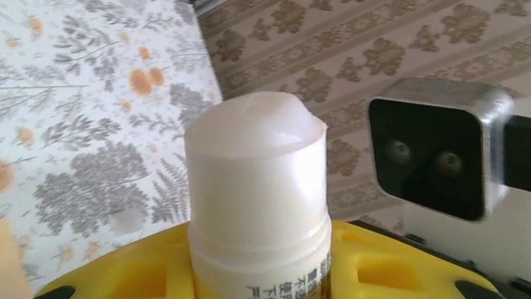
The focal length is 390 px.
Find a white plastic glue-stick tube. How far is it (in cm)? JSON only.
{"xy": [260, 224], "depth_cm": 5.6}
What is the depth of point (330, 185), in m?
0.715
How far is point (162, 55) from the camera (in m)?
0.621
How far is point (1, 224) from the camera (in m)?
0.324
